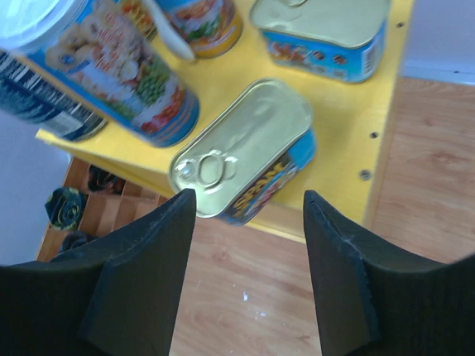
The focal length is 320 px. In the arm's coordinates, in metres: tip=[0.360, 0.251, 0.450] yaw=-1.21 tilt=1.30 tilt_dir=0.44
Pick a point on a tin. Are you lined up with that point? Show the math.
Tin: pixel (256, 146)
Where the gripper would land, going straight down: (334, 270)
Gap right in the image ≈ -0.010 m
Gap up in the image ≈ 0.048 m
Image right, in the arm's axes = (cos(yaw), sin(yaw)) = (cos(-1.21), sin(-1.21)) = (0.353, -0.936)
Image up, in the arm's axes = (-sin(yaw), cos(yaw)) = (0.936, 0.353)
Move = gap right · image right + gap up · image up = -0.010 · (0.353, -0.936) + 0.048 · (0.936, 0.353) = (0.041, 0.026) m
Target = tip + move = (0.360, 0.251) + (0.041, 0.026) = (0.401, 0.277) m
Distance to move = √(0.041² + 0.026²) = 0.049 m
Lined up (within 0.02 m)? 0.049 ≥ 0.02, so no
